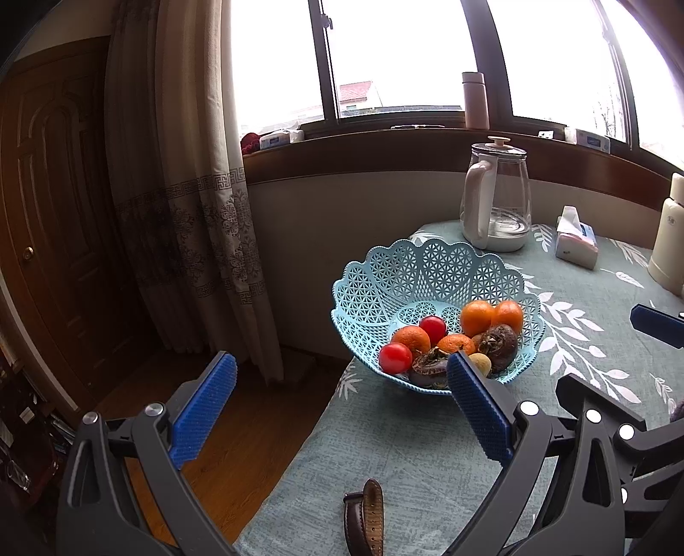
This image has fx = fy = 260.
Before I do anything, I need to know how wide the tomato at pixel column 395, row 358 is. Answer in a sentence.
The physical width of the tomato at pixel column 395, row 358 comes out to 1.1 inches.

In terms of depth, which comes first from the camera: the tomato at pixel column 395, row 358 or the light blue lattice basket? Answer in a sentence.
Weighing the tomato at pixel column 395, row 358 against the light blue lattice basket for camera distance, the nearer is the tomato.

